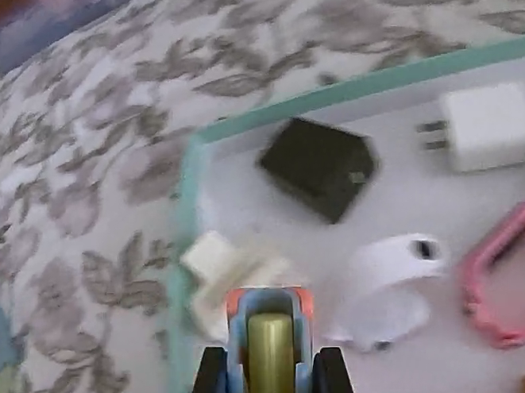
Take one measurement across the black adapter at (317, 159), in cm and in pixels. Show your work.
Real span ≈ 5.7 cm
Endpoints: (278, 131), (363, 192)
Span in the image = √((363 − 278)² + (192 − 131)²) = 105 px
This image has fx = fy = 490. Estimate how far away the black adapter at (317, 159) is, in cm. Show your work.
Distance = focal length × real span ÷ span in the image = 490 × 5.7 ÷ 105 = 26.6 cm
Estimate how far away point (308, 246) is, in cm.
25.9
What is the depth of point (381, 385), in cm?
21.1
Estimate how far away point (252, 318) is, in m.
0.117
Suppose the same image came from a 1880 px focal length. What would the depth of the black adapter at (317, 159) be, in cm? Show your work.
Distance = focal length × real span ÷ span in the image = 1880 × 5.7 ÷ 105 = 102.1 cm
